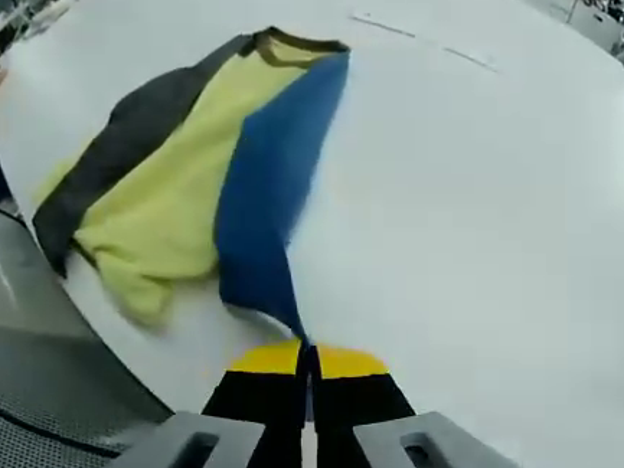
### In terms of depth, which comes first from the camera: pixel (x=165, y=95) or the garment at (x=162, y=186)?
garment at (x=162, y=186)

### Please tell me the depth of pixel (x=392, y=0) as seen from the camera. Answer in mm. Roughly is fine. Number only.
471

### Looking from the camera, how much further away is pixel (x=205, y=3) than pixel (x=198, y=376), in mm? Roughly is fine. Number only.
294

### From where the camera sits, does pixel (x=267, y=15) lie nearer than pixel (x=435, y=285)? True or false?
false

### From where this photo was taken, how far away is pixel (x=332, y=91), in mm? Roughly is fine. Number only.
315

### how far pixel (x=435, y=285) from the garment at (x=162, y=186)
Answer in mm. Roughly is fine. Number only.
258

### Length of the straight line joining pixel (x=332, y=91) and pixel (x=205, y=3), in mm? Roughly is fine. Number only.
466

